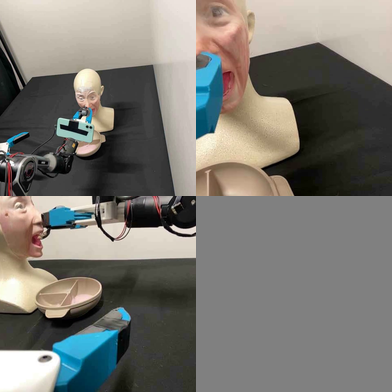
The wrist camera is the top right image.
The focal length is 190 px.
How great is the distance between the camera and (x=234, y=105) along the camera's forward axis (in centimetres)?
25.8

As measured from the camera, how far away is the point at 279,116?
353 mm

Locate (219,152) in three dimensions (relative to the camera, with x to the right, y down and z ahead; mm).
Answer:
(-125, 92, 319)

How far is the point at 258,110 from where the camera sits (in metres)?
0.342

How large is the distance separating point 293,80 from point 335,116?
0.242m

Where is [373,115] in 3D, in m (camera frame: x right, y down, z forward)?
(0.160, 0.036, 0.402)

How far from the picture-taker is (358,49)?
23.81 inches

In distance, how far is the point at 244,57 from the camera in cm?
24.1

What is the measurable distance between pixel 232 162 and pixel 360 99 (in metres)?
0.316

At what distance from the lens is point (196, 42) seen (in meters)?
0.186

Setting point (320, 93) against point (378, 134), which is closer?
point (378, 134)

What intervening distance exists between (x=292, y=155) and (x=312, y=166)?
4.3 cm

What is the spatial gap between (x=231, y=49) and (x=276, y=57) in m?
0.665

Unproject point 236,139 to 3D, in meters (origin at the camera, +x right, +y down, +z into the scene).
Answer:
(-0.099, 0.072, 0.324)

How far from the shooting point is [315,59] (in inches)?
29.83

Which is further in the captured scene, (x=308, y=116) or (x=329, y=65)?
(x=329, y=65)

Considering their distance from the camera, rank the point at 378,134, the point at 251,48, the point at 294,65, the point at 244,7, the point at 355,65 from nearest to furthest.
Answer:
the point at 244,7
the point at 378,134
the point at 355,65
the point at 294,65
the point at 251,48

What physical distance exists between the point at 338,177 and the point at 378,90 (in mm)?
270

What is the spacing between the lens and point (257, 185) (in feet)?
0.885

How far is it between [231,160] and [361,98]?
0.322 metres

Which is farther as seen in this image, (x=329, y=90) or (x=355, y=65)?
(x=355, y=65)

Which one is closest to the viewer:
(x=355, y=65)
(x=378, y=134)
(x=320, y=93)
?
(x=378, y=134)

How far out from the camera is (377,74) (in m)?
0.538
